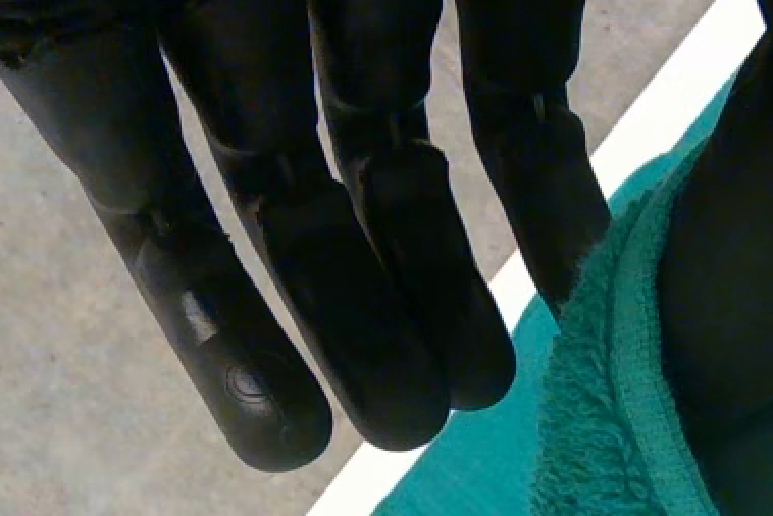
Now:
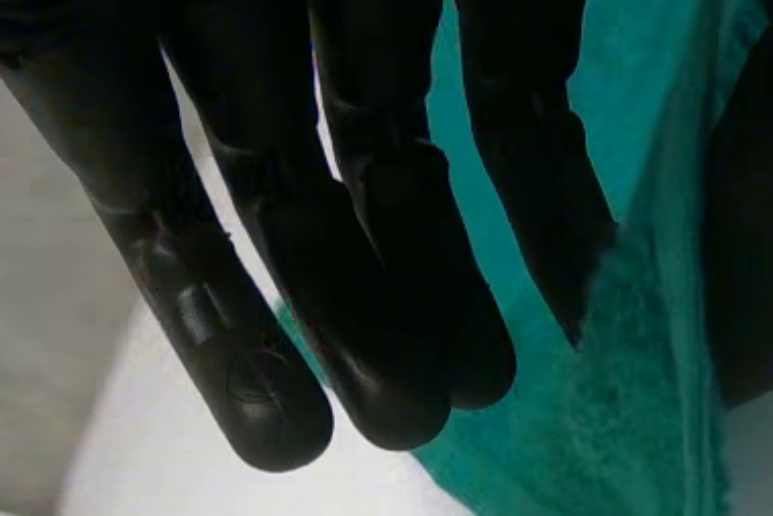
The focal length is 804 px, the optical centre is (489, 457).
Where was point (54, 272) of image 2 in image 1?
[228, 464]
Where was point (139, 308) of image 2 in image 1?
[300, 515]
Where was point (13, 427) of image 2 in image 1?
out of view
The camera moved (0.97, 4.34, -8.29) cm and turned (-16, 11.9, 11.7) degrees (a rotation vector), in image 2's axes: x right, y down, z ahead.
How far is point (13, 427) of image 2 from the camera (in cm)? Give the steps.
Match in image 1: out of view, so can't triangulate
Estimated depth ≈ 66.7 cm
